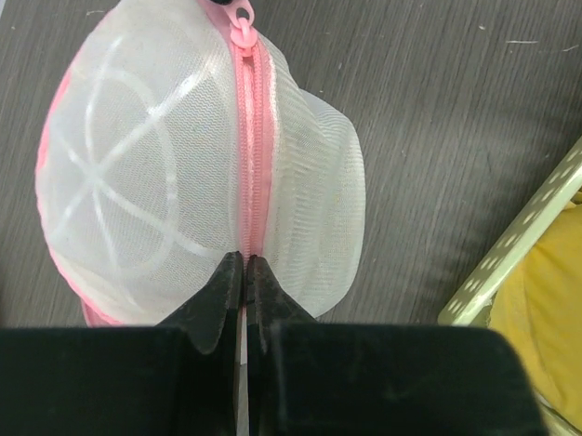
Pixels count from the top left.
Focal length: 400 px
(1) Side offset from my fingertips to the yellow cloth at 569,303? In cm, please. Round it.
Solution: From here, 16 centimeters right.
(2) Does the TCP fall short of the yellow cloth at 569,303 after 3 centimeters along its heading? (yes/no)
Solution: no
